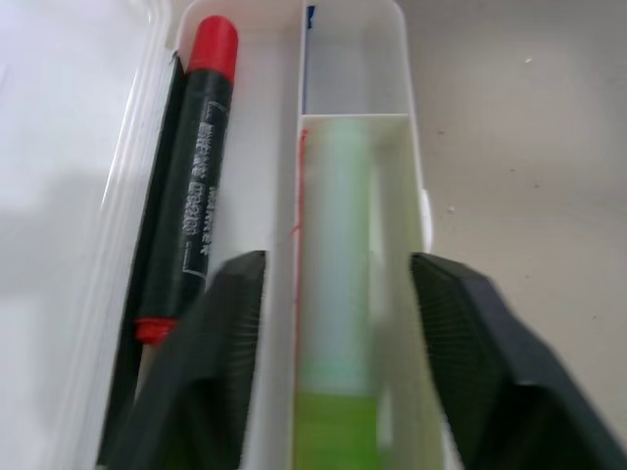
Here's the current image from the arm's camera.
What distance separates the lime-green marker located at (338, 293) from the camera in mm? Just the number. -> 117
If you measured from the camera, would the spot at (376, 121) or the spot at (345, 371) be closer? -> spot at (345, 371)
How far is the spot at (380, 218) from the lime-green marker located at (338, 293) in mm? Just the number. -> 33
Camera-to-spot at (383, 265) range in mm? Just the number. -> 129
please estimate depth for the spot at (427, 310)
Measure in mm. Just the number. -> 94
distance from camera to the spot at (380, 218) in mm? Just the number. -> 135
Determine whether the spot at (390, 148) is located at a distance greater than 91 mm from the camera. Yes or no? -> Yes.
Give me the depth of the spot at (384, 234). Measure in mm. Just the number. -> 133
